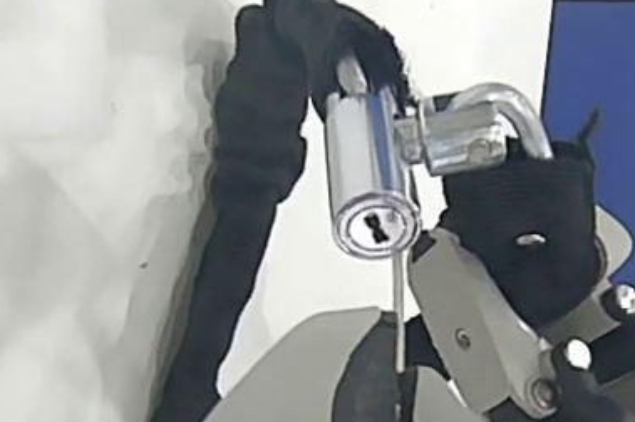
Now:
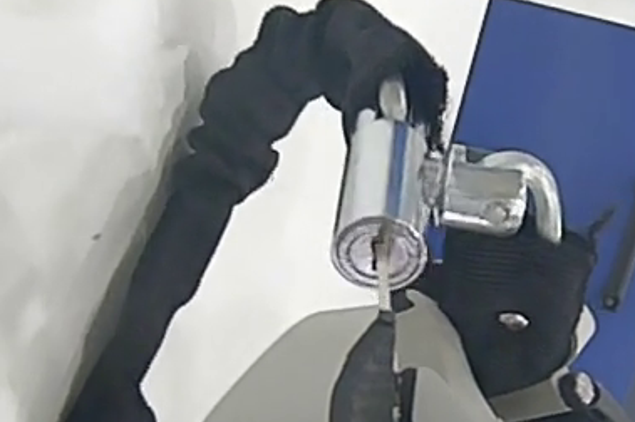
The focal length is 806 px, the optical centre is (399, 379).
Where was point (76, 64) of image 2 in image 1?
[32, 80]
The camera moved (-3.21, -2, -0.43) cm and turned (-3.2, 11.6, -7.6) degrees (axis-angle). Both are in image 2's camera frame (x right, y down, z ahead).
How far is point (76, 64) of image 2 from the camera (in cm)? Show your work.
Match in image 1: (32, 80)
Lens distortion: too large to triangulate
Depth: about 12.6 cm
